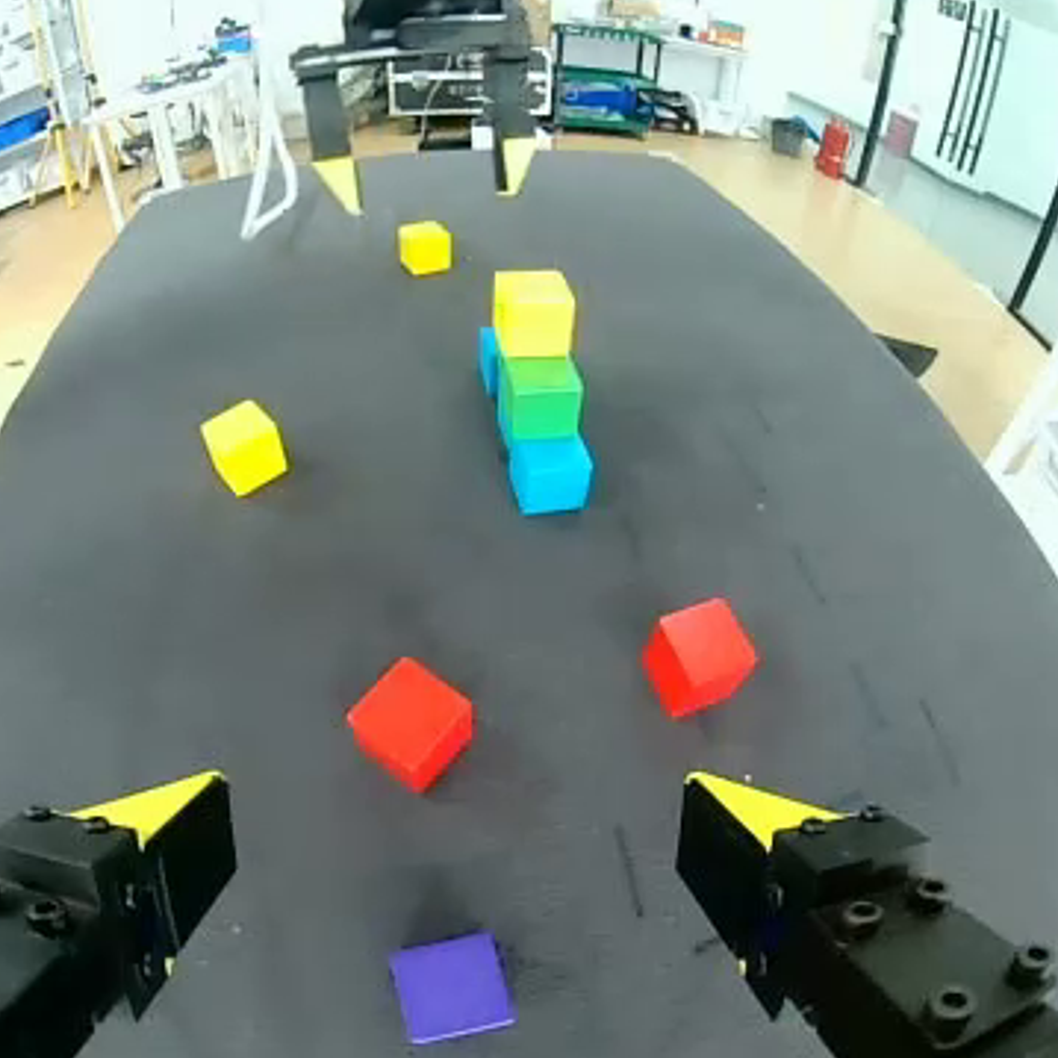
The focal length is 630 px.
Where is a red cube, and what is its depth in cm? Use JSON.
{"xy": [411, 720], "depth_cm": 19.8}
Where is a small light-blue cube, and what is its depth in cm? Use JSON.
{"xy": [549, 470], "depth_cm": 27.0}
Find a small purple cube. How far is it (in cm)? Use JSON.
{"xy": [449, 982], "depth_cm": 14.7}
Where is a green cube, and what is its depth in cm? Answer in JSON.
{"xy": [540, 387], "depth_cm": 25.7}
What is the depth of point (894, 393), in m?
0.371
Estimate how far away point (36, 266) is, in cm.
224.6
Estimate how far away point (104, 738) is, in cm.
21.7
